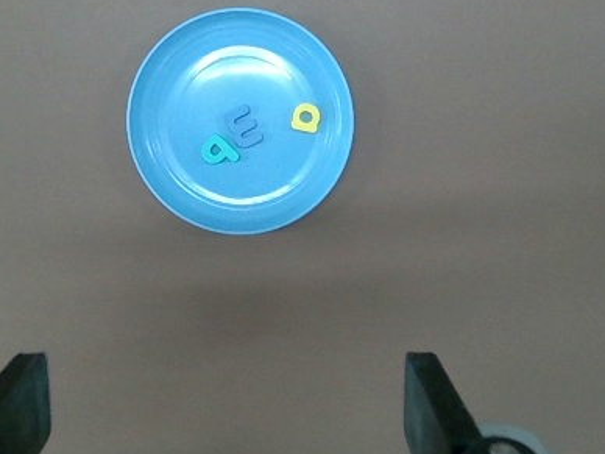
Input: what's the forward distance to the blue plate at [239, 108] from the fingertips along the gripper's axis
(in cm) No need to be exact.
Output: About 39cm.
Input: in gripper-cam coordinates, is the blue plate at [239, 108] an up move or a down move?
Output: Up.
